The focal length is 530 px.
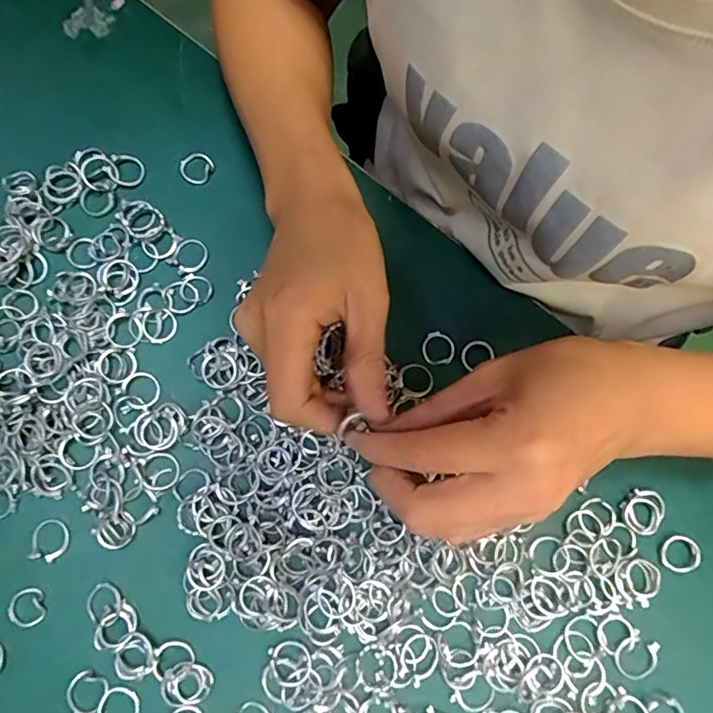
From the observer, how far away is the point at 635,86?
0.650 feet

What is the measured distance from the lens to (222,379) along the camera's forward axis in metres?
0.32

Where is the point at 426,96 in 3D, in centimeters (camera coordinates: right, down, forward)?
(3.2, -12.1, 24.5)

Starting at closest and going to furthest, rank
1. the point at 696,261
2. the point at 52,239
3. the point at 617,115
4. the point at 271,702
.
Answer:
the point at 617,115 < the point at 696,261 < the point at 271,702 < the point at 52,239

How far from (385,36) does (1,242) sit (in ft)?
0.85

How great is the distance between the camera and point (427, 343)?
0.33m

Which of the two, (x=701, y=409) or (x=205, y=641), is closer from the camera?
(x=701, y=409)

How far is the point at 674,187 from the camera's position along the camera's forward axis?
201 millimetres

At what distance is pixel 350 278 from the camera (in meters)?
0.23

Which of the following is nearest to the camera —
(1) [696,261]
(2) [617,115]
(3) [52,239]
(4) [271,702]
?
(2) [617,115]

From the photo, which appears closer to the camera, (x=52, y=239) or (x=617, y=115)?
(x=617, y=115)

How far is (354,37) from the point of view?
52.3 centimetres

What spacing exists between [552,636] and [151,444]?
0.831 feet

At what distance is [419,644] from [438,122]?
0.28 meters

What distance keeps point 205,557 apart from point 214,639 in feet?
0.15

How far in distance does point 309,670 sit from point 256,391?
157 mm

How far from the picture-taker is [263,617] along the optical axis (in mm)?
301

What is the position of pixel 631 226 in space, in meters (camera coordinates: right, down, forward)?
(0.113, -0.054, 0.218)

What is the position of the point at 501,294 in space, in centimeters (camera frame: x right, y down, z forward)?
(9.0, -3.9, 33.1)

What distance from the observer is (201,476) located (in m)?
0.32

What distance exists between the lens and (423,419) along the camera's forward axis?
220mm

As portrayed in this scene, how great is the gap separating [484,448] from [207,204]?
0.25 metres

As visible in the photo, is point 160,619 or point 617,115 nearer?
point 617,115
